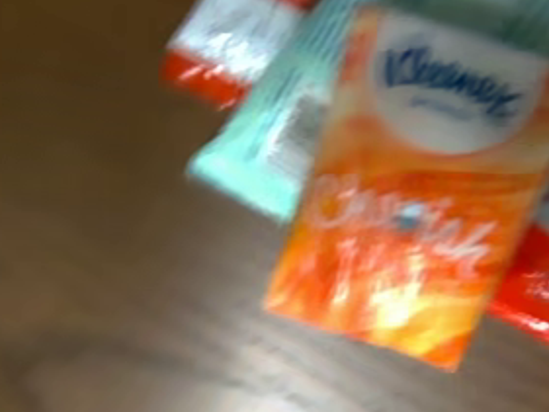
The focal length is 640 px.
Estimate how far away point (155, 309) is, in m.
0.218
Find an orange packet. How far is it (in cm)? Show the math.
Location: (458, 108)
Edges: (379, 345), (478, 36)
Span in the image = sqrt((478 - 379)^2 + (345 - 36)^2) = 324 px
Real span: about 7.1 cm
Distance = focal length * real span / span in the image = 640 * 7.1 / 324 = 14.0 cm
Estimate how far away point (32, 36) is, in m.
0.211
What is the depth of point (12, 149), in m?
0.222
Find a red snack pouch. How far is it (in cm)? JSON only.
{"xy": [233, 34], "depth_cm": 18.1}
